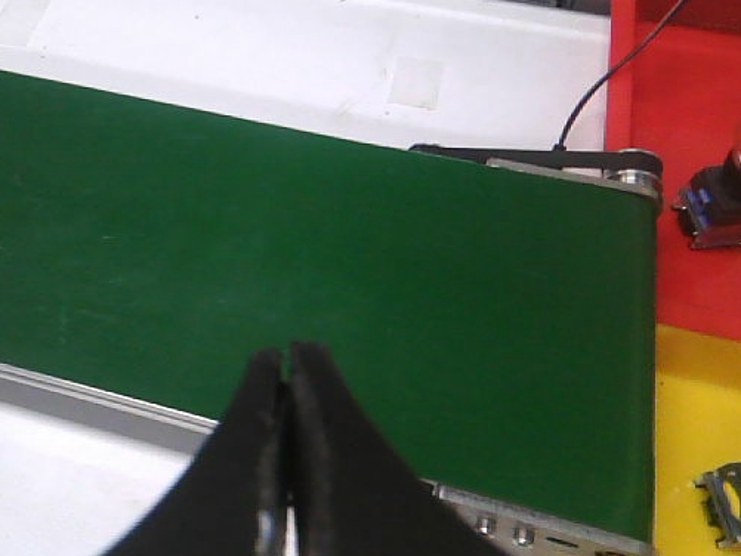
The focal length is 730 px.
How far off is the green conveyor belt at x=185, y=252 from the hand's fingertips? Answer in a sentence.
The gap between the jaw tips and the green conveyor belt at x=185, y=252 is about 21.5 cm.
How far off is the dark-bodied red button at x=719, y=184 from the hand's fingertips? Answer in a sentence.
The gap between the jaw tips and the dark-bodied red button at x=719, y=184 is about 33.2 cm.
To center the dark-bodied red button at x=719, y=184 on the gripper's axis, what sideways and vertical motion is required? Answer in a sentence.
The in-plane displacement from the gripper axis to the dark-bodied red button at x=719, y=184 amounts to 21.3 cm to the right and 4.8 cm down.
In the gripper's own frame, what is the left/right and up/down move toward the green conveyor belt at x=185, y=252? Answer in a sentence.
Aligning the claw with the green conveyor belt at x=185, y=252 in the gripper frame takes 4.8 cm to the left and 6.3 cm down.
